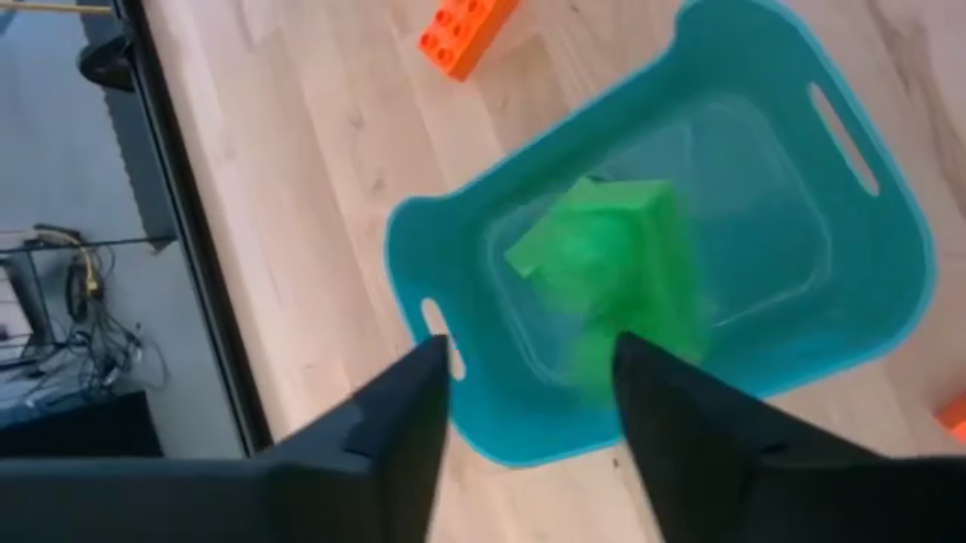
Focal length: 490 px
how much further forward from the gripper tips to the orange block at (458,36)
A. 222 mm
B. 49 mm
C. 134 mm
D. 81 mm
A
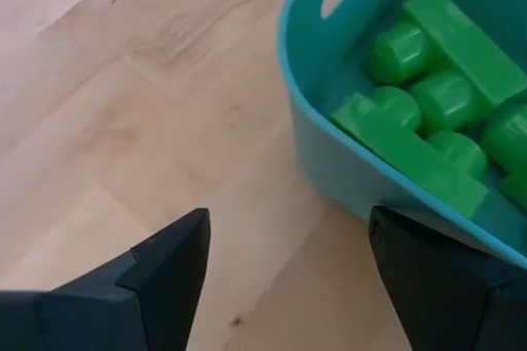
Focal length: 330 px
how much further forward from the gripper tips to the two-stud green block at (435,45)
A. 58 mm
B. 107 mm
A
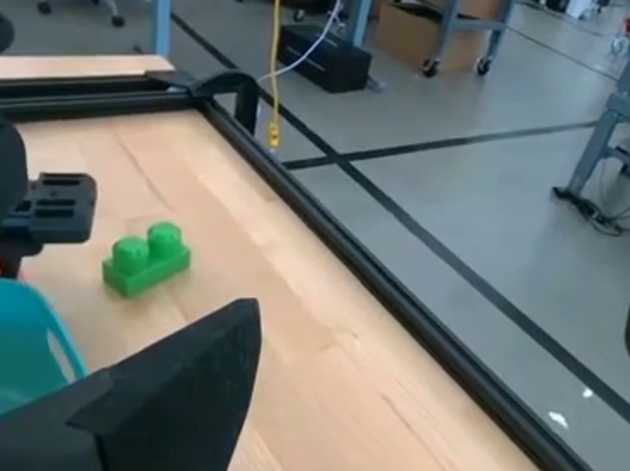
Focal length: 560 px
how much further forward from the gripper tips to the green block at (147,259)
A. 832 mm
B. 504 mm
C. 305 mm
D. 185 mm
C
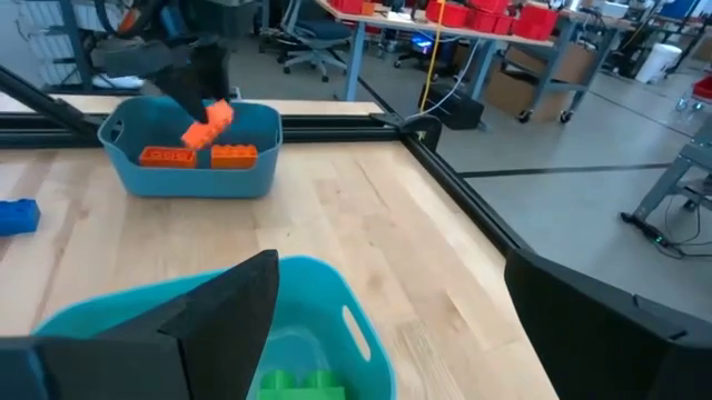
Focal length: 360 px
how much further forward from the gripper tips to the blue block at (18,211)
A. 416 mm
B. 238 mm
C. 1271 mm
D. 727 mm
B
